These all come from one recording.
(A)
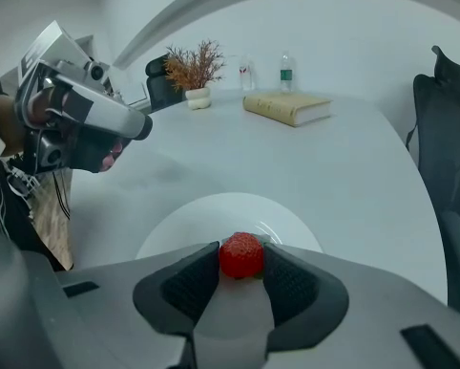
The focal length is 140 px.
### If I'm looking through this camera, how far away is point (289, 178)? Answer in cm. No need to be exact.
17

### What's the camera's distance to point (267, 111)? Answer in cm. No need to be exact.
34

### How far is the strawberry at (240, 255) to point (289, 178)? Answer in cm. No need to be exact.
12

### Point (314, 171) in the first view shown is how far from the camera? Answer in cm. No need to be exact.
17

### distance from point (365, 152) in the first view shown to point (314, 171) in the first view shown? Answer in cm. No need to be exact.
13

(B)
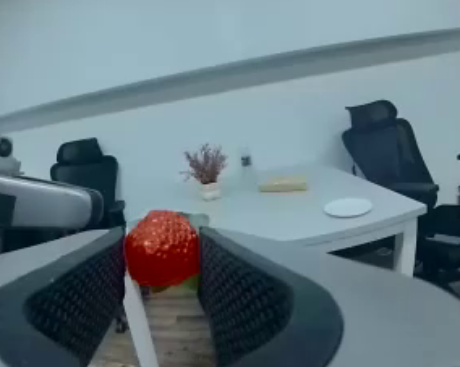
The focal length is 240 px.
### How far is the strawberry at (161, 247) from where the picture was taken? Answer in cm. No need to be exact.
10

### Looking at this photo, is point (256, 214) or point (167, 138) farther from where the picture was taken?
point (167, 138)

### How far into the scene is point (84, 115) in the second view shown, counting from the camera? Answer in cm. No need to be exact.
156

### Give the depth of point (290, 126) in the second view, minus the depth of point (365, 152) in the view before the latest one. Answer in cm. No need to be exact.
145

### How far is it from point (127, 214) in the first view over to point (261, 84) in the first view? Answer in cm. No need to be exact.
96

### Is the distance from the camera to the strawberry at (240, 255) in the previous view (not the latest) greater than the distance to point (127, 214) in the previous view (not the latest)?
no

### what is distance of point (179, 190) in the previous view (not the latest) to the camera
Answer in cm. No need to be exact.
19

